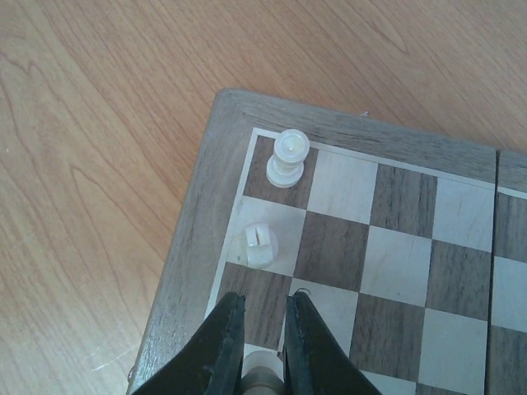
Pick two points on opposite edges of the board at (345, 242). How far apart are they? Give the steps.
Physical size ≈ 14.6 cm
Edge pixels: (173, 240), (493, 245)
Size in the image = √((493 - 173)² + (245 - 240)²) = 320 px
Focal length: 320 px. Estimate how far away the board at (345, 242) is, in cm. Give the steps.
Distance = focal length × physical size / size in the image = 320 × 14.6 / 320 = 14.6 cm
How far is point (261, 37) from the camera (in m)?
0.20
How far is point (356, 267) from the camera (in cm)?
14.2
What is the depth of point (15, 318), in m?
0.15
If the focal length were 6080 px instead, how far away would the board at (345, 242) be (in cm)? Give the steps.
Distance = focal length × physical size / size in the image = 6080 × 14.6 / 320 = 277.4 cm
